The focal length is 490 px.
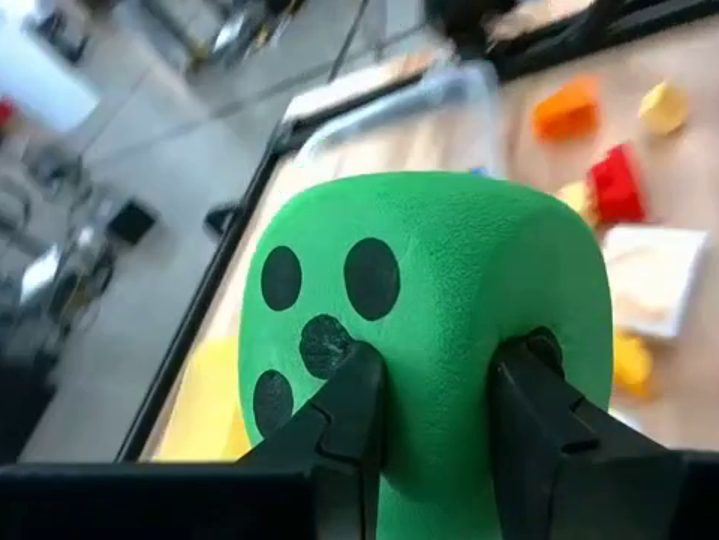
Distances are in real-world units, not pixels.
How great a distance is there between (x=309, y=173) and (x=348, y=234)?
658 millimetres

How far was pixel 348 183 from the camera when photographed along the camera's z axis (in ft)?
0.349

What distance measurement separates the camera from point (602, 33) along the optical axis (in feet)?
1.758

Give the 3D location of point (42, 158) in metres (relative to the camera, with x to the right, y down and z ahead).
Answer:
(-2.392, -0.844, 3.745)

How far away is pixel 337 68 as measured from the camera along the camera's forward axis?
3136 mm

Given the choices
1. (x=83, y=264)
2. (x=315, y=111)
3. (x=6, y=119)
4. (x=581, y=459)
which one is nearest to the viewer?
(x=581, y=459)

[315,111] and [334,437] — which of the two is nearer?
[334,437]

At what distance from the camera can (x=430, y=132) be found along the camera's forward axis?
642mm

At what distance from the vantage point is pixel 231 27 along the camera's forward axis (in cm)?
425.9

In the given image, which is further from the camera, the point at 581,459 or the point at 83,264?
the point at 83,264

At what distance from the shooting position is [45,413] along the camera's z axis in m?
2.517

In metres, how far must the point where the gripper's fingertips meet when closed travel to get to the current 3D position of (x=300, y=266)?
0.036

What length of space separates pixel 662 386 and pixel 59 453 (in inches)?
101.80

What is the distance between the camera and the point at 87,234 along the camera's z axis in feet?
10.823

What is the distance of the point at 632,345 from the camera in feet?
1.034

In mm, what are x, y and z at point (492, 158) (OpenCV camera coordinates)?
(152, -127, 548)

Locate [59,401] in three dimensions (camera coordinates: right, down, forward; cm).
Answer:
(-153.2, 67.0, 251.7)

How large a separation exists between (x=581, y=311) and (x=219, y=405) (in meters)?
0.480

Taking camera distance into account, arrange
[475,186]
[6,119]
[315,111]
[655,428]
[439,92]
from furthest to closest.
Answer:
[6,119]
[315,111]
[439,92]
[655,428]
[475,186]

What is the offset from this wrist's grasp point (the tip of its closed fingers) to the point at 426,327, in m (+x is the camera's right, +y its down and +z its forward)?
(-0.003, -0.010, -0.022)

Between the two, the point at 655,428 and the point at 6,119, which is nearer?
the point at 655,428

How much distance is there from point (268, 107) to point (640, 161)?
10.518 feet

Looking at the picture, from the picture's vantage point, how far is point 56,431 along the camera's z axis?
2.368m

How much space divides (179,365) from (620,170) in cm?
54.4

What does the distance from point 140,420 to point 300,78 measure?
123.56 inches

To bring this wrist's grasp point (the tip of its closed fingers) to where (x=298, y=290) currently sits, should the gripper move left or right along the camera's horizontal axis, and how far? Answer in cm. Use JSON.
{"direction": "left", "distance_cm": 2.9}

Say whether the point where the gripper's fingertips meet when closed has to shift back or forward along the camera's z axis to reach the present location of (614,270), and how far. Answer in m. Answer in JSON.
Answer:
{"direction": "forward", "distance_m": 0.260}
